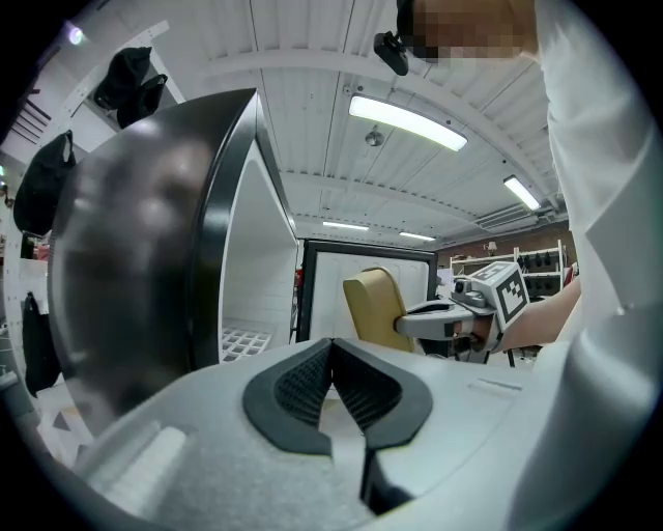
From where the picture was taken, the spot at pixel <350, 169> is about 100 in away.
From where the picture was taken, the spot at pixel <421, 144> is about 67 in away.
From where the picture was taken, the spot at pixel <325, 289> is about 18 in away.
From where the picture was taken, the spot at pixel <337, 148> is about 80 in away.
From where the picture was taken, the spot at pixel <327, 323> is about 18 in away.
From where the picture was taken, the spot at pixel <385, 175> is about 101 in away.
